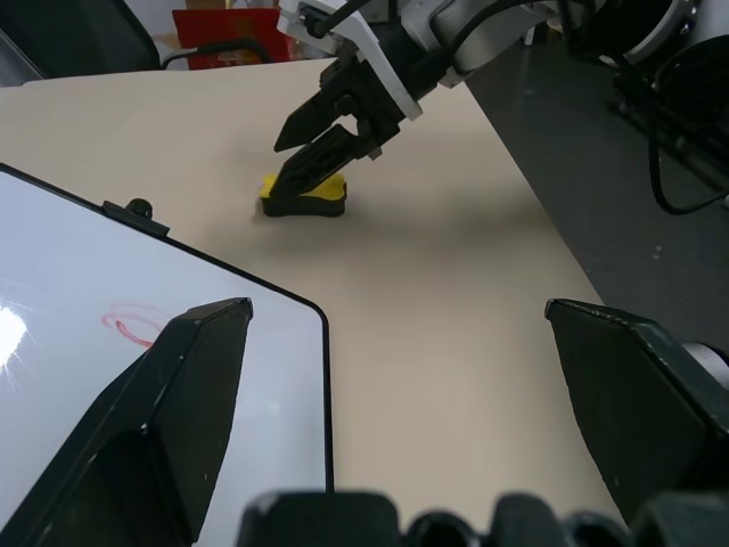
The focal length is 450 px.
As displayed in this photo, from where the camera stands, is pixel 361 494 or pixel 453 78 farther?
pixel 453 78

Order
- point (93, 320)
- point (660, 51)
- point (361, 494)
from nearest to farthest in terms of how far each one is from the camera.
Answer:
point (361, 494)
point (93, 320)
point (660, 51)

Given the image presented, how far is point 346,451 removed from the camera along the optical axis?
20.9cm

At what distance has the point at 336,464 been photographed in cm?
20.5

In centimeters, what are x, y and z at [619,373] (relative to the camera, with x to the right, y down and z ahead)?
(4.3, 1.7, 7.6)

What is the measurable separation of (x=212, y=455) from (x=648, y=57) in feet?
1.039

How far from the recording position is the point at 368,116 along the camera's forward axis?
0.285 meters

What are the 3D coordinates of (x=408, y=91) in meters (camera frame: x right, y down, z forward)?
(0.027, -0.113, 0.275)

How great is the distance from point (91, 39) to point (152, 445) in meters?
1.038

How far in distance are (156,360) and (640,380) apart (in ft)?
0.246

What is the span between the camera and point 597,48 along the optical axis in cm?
27.3

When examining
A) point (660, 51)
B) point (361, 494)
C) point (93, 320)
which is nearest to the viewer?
point (361, 494)

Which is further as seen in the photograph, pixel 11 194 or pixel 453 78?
pixel 453 78

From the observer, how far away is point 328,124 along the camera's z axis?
303 millimetres

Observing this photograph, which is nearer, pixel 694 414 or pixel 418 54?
pixel 694 414

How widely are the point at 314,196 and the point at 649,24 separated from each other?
0.233 meters

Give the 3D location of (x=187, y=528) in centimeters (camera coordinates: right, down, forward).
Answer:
(-2.7, 3.8, 6.6)

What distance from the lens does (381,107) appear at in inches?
11.05

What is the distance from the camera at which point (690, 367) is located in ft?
0.219

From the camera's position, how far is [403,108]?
0.904ft

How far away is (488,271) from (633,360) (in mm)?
227

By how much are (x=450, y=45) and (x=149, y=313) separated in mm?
226

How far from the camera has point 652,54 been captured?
0.863 ft
